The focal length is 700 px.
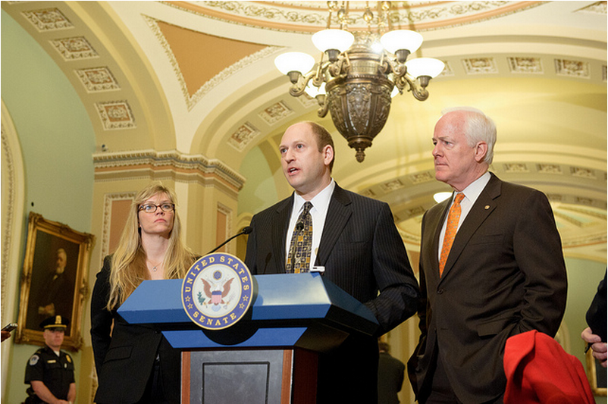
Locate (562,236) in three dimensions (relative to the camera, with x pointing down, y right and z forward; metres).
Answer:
(0.93, 6.93, 18.73)

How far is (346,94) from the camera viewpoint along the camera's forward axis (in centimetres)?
578

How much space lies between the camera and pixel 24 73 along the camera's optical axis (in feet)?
24.2

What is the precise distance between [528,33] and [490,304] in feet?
19.7

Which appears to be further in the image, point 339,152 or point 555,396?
point 339,152

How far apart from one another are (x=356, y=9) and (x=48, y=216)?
4.15 metres

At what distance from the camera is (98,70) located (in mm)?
8062

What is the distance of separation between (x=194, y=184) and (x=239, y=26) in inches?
77.2

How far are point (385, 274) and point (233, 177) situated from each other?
683 cm

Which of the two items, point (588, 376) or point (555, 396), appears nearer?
point (555, 396)

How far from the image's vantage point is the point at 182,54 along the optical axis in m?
8.38

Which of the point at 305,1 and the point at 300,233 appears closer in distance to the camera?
the point at 300,233

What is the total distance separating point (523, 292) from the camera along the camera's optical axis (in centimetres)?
245

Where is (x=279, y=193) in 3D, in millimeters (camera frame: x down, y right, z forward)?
(-136, -403, 11445)

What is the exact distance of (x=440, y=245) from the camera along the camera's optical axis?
2.74 meters

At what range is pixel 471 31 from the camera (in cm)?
793

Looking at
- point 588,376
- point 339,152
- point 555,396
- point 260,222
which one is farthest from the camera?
point 588,376

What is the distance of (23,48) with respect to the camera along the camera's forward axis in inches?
293

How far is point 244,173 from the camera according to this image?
10.6 m

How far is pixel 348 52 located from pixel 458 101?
186 inches

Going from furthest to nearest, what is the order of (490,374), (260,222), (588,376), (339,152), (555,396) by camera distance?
(588,376) > (339,152) > (260,222) > (490,374) > (555,396)

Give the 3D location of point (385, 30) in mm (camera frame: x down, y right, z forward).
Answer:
(-1946, 926, 7945)

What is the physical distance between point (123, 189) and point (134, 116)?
2.94 ft
